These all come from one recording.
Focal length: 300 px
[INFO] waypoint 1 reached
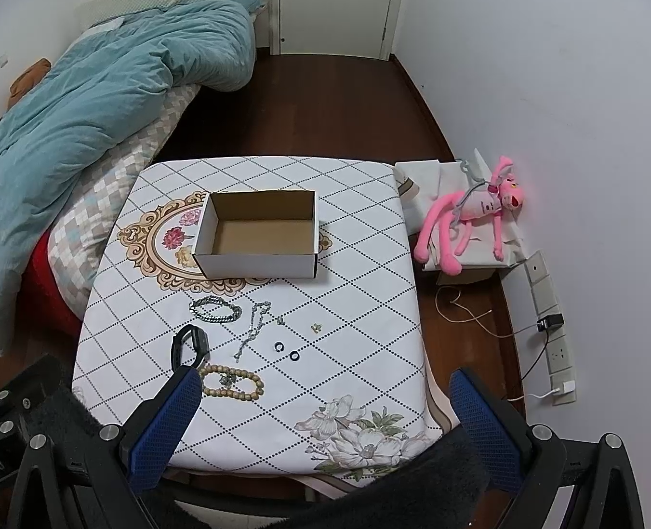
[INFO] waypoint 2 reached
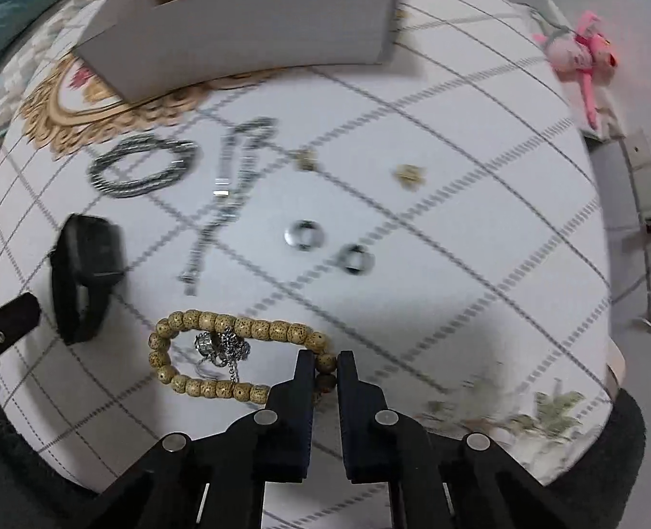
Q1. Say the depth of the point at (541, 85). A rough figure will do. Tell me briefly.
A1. Roughly 12 cm.

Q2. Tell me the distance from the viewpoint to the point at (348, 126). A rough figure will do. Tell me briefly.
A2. I'd say 12 cm.

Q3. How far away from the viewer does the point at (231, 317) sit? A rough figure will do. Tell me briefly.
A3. I'd say 10 cm.

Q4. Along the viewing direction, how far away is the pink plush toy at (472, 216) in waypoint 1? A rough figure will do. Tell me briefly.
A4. Roughly 86 cm from the viewpoint.

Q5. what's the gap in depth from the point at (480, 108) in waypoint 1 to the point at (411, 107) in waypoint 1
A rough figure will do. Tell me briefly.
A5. It's 65 cm farther away.

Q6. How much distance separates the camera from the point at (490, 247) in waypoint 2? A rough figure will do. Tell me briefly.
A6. The camera is 11 cm from the point at (490, 247) in waypoint 2.

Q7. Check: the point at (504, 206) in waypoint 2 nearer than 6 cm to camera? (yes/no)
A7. no

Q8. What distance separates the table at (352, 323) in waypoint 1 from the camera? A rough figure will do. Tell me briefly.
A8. Its depth is about 43 cm.

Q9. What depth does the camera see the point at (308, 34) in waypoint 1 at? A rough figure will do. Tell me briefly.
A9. 178 cm or so.

